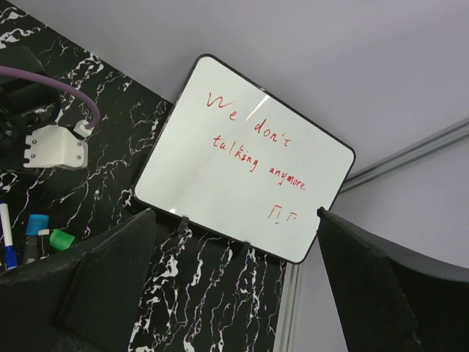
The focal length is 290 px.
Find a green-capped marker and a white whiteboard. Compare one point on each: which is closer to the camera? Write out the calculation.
Green-capped marker: at (61, 240), depth ≈ 45.1 cm
White whiteboard: at (238, 164), depth ≈ 57.4 cm
Compare the depths: 45.1 < 57.4
Answer: green-capped marker
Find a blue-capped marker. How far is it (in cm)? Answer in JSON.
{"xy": [10, 254], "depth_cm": 41.5}
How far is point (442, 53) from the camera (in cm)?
44.5
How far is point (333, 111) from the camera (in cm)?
59.3
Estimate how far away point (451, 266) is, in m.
0.078
